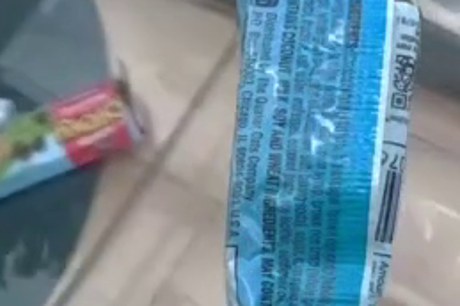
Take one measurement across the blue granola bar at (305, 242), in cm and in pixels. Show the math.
Actual size ≈ 2.7 cm
Opposite edges: (226, 241), (391, 244)
Size in pixels = √((391 − 226)² + (244 − 241)²) = 165 px
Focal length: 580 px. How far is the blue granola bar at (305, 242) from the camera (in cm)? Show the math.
Distance from the camera = focal length × actual size / size in pixels = 580 × 2.7 / 165 = 9.5 cm
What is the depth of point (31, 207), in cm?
28.1
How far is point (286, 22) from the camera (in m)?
0.097
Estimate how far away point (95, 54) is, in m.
0.307
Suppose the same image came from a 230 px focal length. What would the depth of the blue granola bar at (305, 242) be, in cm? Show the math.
Distance from the camera = focal length × actual size / size in pixels = 230 × 2.7 / 165 = 3.8 cm
